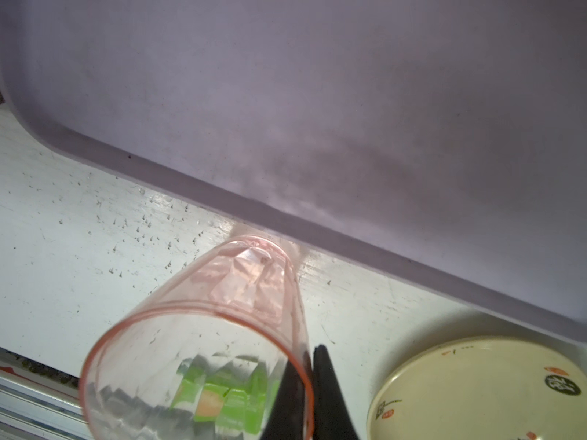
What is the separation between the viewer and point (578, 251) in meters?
0.13

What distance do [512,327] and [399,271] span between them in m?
0.09

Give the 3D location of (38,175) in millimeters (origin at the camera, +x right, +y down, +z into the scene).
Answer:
(-156, -26, 162)

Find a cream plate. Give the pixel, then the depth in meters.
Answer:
[483,389], 0.173 meters

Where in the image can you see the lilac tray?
(338, 95)

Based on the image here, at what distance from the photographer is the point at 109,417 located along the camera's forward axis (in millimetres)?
91

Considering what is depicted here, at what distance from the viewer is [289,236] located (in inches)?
5.61

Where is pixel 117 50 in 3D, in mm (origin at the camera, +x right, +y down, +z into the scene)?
(-87, -79, 128)

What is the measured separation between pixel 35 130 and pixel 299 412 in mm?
177

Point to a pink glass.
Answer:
(202, 343)

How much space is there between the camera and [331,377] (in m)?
0.08

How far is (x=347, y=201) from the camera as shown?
140 mm

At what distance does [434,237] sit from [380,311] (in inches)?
2.35

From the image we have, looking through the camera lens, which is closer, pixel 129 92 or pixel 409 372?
pixel 129 92

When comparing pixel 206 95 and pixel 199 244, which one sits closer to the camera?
pixel 206 95

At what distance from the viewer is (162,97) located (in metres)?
0.13

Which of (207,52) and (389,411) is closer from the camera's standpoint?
(207,52)

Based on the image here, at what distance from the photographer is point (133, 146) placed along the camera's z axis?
144 millimetres

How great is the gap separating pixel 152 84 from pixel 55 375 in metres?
0.27

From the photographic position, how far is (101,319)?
19.7 centimetres
